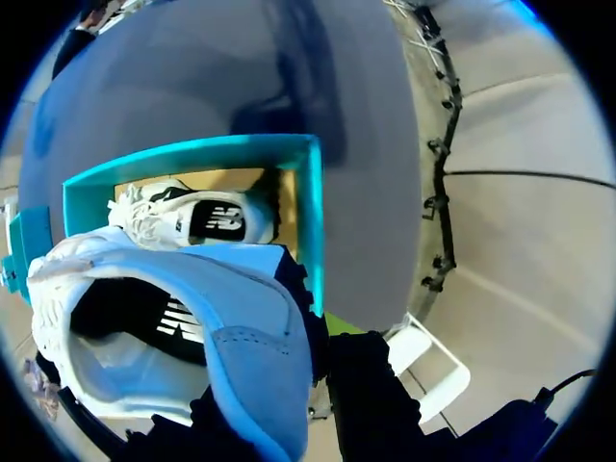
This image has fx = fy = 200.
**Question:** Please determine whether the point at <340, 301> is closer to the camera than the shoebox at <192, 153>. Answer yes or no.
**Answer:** No

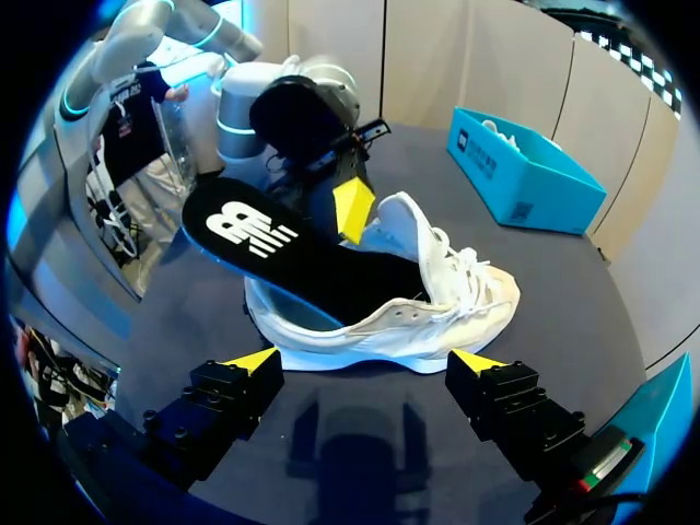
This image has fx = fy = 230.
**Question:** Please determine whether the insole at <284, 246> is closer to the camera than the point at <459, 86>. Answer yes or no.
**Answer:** Yes

